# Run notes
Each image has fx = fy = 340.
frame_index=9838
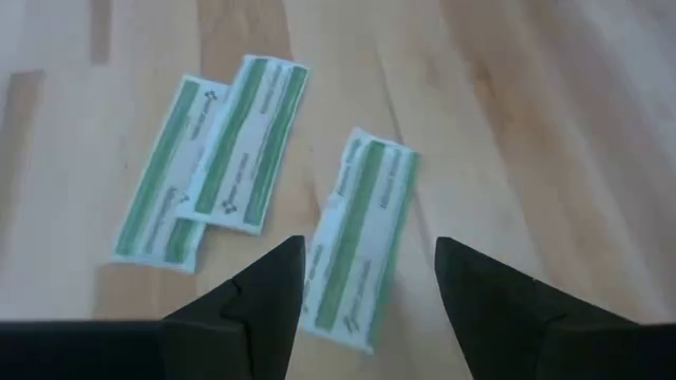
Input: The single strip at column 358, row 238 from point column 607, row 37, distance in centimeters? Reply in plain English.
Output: 18.5cm or so.
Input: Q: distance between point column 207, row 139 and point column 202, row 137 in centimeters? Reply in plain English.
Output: My estimate is 0.3cm.
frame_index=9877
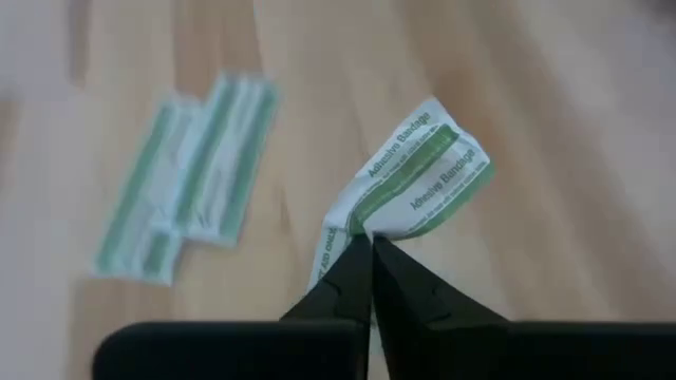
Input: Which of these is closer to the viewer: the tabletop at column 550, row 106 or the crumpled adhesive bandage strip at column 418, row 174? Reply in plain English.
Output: The crumpled adhesive bandage strip, by the look of it.
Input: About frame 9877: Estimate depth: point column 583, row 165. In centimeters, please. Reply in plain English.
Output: The camera is 18.0cm from point column 583, row 165.
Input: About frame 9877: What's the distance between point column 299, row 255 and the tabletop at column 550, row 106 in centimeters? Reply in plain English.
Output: My estimate is 16.3cm.
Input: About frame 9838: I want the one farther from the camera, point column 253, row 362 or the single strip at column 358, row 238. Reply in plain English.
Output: The single strip at column 358, row 238, by depth.
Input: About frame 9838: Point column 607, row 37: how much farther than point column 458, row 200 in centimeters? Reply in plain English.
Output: Just about 4.0cm.
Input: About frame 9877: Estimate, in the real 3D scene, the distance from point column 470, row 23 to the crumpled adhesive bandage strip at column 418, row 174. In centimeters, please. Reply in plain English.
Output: Just about 15.2cm.
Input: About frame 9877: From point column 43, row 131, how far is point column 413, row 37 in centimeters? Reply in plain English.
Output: Estimated: 20.3cm.
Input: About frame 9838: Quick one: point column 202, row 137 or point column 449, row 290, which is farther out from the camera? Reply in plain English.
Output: Point column 202, row 137 is deeper.
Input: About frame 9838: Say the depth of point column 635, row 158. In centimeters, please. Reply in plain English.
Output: 16.4cm or so.
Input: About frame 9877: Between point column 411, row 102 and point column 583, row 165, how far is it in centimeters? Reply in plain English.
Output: Looks like 9.7cm.
